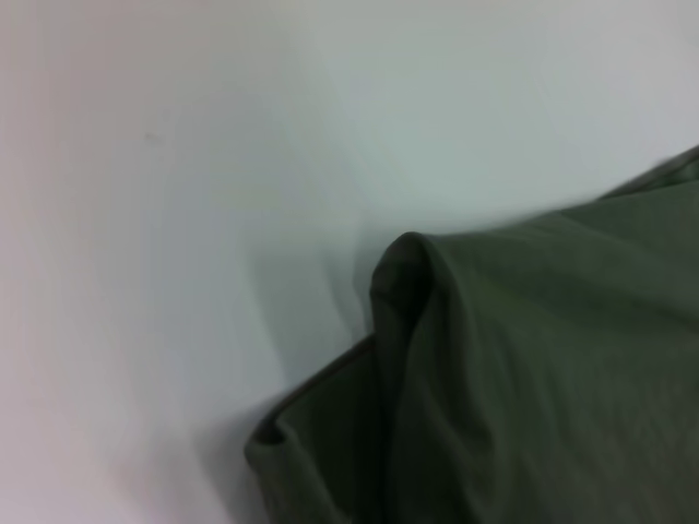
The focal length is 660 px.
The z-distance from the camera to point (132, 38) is 23 centimeters.
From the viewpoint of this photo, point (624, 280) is 29 centimeters away.
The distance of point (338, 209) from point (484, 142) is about 10 centimeters.
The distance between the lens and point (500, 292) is 24 centimeters.
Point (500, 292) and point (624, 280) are 9 centimeters apart.
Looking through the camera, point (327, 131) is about 27 centimeters away.
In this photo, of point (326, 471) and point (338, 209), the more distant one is point (338, 209).
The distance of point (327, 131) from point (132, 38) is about 8 centimeters.
